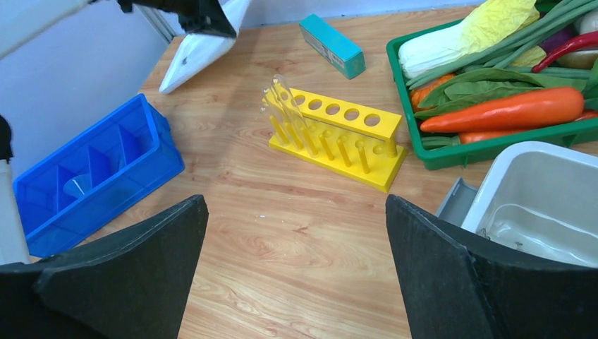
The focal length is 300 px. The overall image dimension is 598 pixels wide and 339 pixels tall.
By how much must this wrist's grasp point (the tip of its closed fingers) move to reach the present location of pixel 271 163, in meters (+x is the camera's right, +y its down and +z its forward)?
(-0.038, -0.026, 0.402)

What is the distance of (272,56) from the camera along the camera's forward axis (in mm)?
710

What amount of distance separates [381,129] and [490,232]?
17.8cm

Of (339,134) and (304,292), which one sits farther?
(339,134)

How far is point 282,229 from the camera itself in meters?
0.48

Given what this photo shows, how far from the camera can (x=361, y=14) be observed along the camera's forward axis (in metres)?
0.69

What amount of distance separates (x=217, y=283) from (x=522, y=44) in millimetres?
559

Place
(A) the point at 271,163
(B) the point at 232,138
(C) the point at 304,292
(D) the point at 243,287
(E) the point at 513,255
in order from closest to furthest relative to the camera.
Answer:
1. (E) the point at 513,255
2. (C) the point at 304,292
3. (D) the point at 243,287
4. (A) the point at 271,163
5. (B) the point at 232,138

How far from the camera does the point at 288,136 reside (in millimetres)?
533

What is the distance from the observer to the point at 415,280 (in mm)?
112

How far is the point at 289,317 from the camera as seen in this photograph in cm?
41.0

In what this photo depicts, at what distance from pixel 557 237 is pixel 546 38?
0.936 ft

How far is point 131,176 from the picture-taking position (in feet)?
1.85

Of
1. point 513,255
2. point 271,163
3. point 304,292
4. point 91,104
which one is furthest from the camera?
point 91,104

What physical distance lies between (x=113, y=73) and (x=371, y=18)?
0.69m

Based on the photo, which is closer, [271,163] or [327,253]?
[327,253]

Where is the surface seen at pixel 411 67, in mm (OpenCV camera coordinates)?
(184, -159, 479)

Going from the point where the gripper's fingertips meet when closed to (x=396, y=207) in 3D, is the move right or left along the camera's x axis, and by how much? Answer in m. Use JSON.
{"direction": "right", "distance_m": 0.050}

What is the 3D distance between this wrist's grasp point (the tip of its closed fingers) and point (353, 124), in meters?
0.29

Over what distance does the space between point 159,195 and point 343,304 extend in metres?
0.42

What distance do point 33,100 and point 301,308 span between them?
0.73 meters

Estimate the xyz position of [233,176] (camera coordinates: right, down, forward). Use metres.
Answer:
(-0.118, 0.017, 0.566)

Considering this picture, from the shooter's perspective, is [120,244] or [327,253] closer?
[120,244]

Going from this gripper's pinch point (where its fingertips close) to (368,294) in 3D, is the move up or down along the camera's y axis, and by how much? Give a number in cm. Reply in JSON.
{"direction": "down", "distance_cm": 14.6}

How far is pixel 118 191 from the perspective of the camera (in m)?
0.57

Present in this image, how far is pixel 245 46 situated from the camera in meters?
0.77

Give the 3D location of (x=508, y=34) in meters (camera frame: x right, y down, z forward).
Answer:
(0.287, -0.179, 0.404)
